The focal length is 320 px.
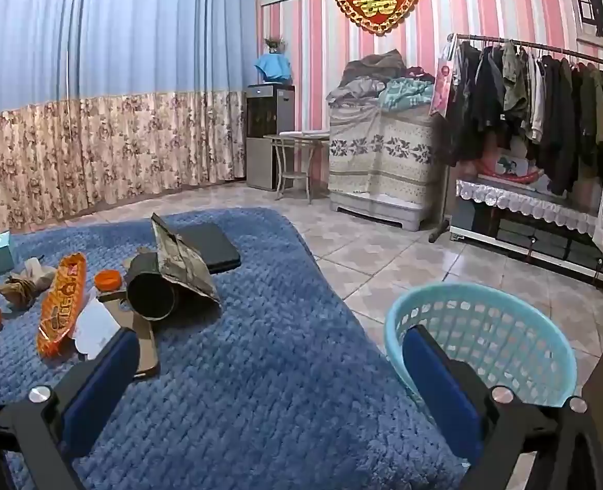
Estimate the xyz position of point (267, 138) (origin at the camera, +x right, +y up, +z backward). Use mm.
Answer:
(-305, 975, -2802)

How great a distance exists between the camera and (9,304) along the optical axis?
0.292 metres

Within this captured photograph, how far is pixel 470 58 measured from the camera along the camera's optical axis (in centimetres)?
145.6

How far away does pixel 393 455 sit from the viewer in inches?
7.55

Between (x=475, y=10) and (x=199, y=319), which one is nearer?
(x=199, y=319)

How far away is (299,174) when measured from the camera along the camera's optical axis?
2809 mm

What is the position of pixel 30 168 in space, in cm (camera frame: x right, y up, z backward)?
(-198.0, 55.7, -166.6)

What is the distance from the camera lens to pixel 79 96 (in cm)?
181.7

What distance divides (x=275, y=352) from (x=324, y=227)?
1.822 metres

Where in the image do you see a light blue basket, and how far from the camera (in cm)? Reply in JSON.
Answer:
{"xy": [485, 334], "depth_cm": 39.3}

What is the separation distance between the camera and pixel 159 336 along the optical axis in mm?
298

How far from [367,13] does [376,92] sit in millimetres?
948

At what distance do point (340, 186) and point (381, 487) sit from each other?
2.230 m

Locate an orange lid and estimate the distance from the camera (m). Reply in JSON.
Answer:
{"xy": [108, 280], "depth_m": 0.372}

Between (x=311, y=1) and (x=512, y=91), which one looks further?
(x=311, y=1)

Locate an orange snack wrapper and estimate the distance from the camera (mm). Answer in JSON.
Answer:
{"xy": [60, 305], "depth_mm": 288}

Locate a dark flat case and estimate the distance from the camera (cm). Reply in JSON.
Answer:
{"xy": [212, 249], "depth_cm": 46.5}

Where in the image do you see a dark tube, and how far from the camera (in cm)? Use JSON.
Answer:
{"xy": [152, 290], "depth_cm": 31.4}

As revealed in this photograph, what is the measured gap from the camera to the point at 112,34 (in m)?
1.813

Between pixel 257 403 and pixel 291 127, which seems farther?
pixel 291 127

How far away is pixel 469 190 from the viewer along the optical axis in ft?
5.937

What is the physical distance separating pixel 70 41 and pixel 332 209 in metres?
2.495
